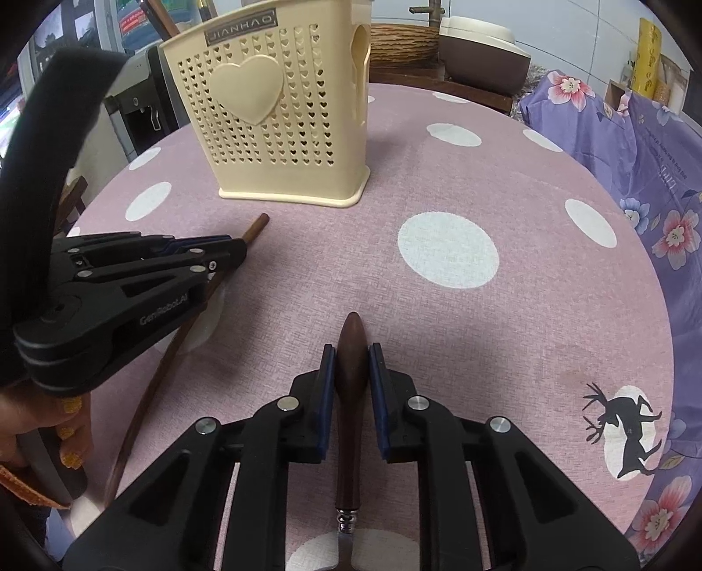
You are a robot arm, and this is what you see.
Question: depth of the round table located at (x=549, y=316)
Answer: 13.5 cm.

Question: depth check: the surface at (x=210, y=305) vs the surface at (x=545, y=168), which is farther
Answer: The surface at (x=545, y=168).

Question: From the camera's point of view, which is nearer: the surface at (x=394, y=499) or the surface at (x=381, y=189)?
Answer: The surface at (x=394, y=499).

